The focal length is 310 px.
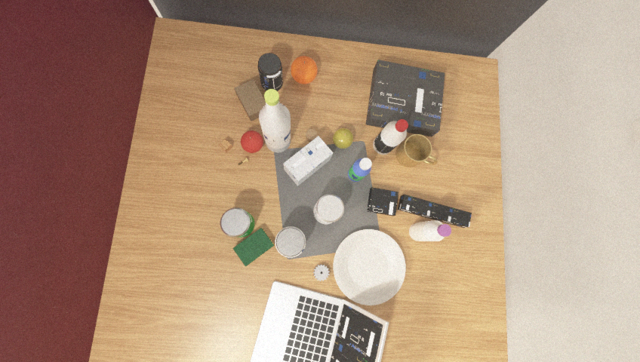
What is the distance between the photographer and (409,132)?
98.2cm

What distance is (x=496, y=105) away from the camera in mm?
1031

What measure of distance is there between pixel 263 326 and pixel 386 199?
0.485 m

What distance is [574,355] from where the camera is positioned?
162.6cm

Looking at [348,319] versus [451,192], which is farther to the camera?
[451,192]

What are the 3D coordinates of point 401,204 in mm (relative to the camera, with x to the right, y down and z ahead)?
(236, 69, 916)

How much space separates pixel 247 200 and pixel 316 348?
442 mm

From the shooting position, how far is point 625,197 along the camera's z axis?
1.813m

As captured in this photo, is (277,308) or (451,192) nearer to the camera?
(277,308)

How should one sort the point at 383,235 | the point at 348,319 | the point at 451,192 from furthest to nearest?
1. the point at 451,192
2. the point at 383,235
3. the point at 348,319

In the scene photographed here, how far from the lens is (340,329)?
0.833 metres

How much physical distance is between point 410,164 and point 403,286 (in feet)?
1.156

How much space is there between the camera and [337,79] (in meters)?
0.998

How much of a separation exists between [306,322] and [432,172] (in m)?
0.574

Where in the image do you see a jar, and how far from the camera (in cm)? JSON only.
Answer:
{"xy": [270, 72], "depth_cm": 85.9}

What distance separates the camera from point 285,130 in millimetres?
776

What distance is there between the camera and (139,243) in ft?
2.819

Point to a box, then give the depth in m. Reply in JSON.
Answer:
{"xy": [435, 211], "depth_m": 0.911}

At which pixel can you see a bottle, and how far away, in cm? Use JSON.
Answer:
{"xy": [429, 231], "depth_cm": 80.1}

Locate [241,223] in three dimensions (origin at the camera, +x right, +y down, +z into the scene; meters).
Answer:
(-0.197, 0.106, 0.785)
